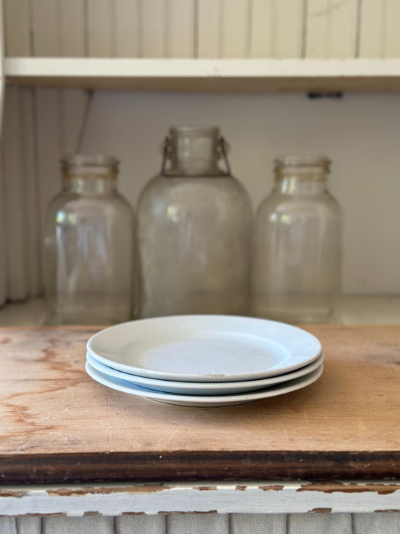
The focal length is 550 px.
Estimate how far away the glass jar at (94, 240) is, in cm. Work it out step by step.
Endpoints: (92, 155), (92, 325)
True size ≈ 33.9 cm
Apparent size = 325 − 155 = 170 px
Depth = focal length × true size / apparent size = 550 × 33.9 / 170 = 109.7 cm
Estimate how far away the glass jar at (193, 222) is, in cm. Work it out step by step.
Endpoints: (193, 127), (193, 313)
True size ≈ 36.5 cm
Apparent size = 313 − 127 = 186 px
Depth = focal length × true size / apparent size = 550 × 36.5 / 186 = 107.9 cm
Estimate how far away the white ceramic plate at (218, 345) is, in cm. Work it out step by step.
Endpoints: (86, 348), (321, 348)
True size ≈ 32.0 cm
Apparent size = 321 − 86 = 235 px
Depth = focal length × true size / apparent size = 550 × 32.0 / 235 = 74.9 cm
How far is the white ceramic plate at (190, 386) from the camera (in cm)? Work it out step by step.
Endpoints: (87, 366), (320, 366)
True size ≈ 24.2 cm
Apparent size = 320 − 87 = 233 px
Depth = focal length × true size / apparent size = 550 × 24.2 / 233 = 57.1 cm
